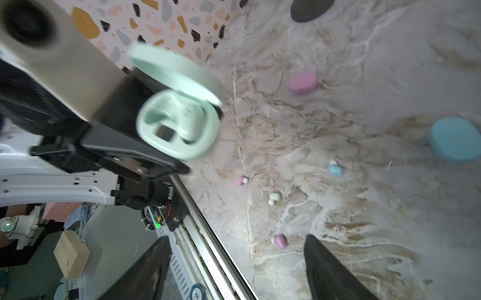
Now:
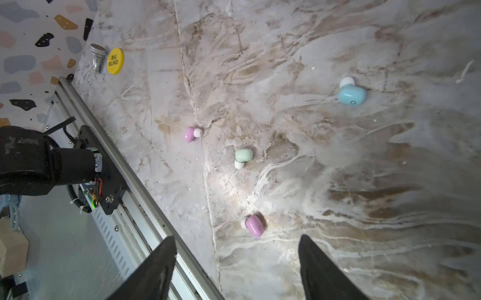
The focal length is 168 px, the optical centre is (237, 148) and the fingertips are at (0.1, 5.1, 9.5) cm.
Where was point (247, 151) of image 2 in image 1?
[276, 194]
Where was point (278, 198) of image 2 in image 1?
[295, 225]
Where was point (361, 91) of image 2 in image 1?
[340, 168]
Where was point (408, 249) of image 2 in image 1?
[370, 259]
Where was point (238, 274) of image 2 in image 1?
[267, 277]
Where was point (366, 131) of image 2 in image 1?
[344, 189]
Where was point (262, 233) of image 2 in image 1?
[284, 248]
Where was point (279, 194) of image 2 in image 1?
[296, 223]
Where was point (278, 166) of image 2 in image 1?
[295, 205]
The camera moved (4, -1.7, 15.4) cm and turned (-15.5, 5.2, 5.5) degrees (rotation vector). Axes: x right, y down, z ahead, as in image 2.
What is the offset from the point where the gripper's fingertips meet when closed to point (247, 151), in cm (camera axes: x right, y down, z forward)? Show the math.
In image 1: (276, 194)
Lens distortion: small, but non-square pixels can throw off triangulation
Depth by eye: about 19.5 cm
Right of the camera = (x - centre x) * depth / focal length = (247 - 237) * 19.5 / 168 = 1.2 cm
Down from the camera = (y - centre y) * depth / focal length = (151 - 148) * 19.5 / 168 = 0.3 cm
From the fingertips = (right, down, depth) - fingertips = (1.2, 0.3, 19.5) - (0.1, 5.1, 9.5) = (1.1, -4.8, 10.0) cm
Between the fingers? no
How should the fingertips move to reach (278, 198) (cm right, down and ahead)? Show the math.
In image 1: (295, 225)
Lens distortion: small, but non-square pixels can throw off triangulation
Depth by eye: about 18.7 cm
Right of the camera: about 4.7 cm
Down from the camera: about 5.1 cm
From the fingertips = (right, down, depth) - fingertips = (4.7, 5.1, 18.7) - (0.1, 5.1, 9.5) = (4.6, 0.0, 9.2) cm
Between the fingers? no
